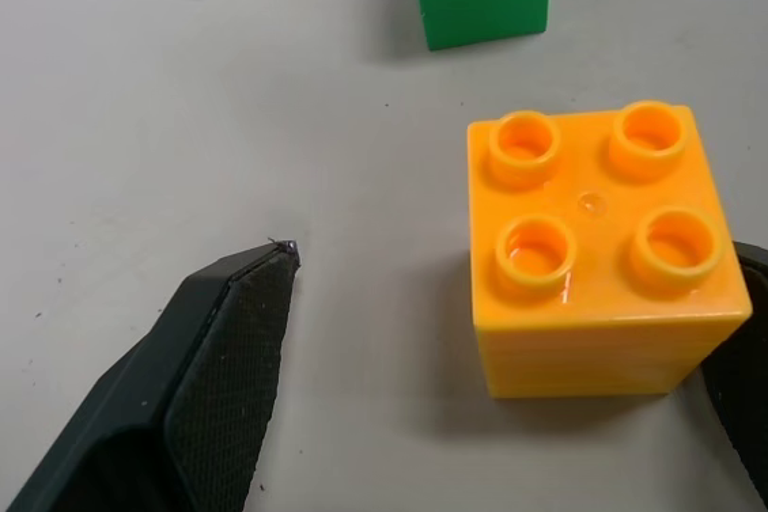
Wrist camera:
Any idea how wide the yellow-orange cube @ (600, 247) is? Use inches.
about 1.4 in
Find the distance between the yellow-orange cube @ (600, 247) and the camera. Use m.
about 0.071 m
